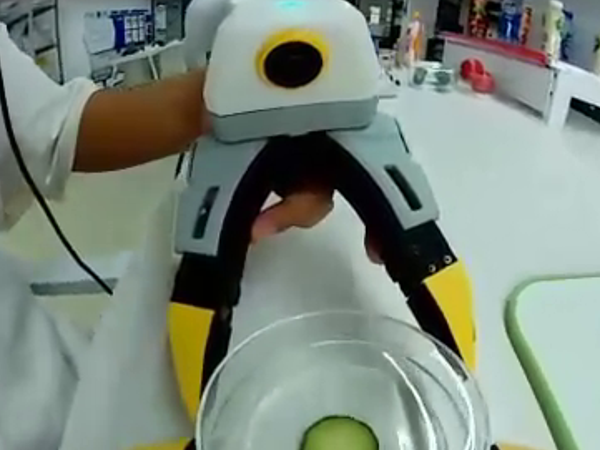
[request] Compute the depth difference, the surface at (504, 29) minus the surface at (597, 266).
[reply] 24.2 in
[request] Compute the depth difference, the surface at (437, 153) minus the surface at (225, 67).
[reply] 11.1 in
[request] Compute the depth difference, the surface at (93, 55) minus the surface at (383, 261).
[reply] 188.2 in
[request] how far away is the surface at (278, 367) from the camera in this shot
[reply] 5.7 in
